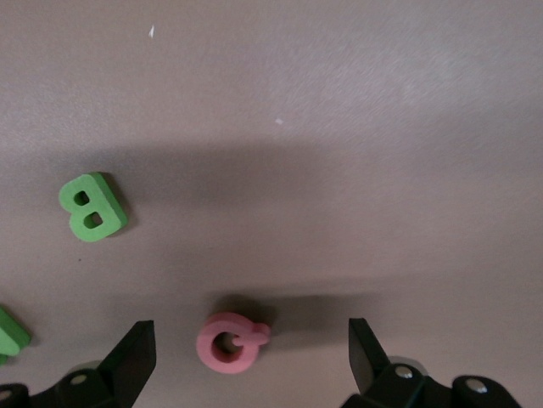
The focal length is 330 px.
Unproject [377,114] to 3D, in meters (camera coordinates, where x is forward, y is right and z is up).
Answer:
(0.151, 0.048, 0.042)

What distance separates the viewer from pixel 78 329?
0.598 feet

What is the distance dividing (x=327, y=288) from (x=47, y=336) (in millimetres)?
160

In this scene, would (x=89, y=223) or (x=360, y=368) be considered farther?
(x=89, y=223)

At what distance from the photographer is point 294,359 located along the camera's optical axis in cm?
18.2

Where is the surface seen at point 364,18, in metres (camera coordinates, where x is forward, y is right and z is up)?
(0.143, 0.040, 0.082)

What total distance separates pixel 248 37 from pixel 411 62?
0.074m

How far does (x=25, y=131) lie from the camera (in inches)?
6.24

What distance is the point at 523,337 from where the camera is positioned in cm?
17.5

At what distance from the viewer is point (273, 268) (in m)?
0.170

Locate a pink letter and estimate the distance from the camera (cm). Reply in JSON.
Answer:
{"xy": [225, 344], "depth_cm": 18.1}

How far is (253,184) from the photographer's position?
6.32 inches

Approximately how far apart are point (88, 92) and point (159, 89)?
3.4 centimetres

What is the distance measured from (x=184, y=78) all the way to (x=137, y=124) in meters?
0.031

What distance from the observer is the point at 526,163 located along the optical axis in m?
0.154

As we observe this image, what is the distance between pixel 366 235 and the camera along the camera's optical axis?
0.165 m

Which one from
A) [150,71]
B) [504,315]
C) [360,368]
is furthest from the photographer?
[504,315]

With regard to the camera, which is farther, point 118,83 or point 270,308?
point 270,308
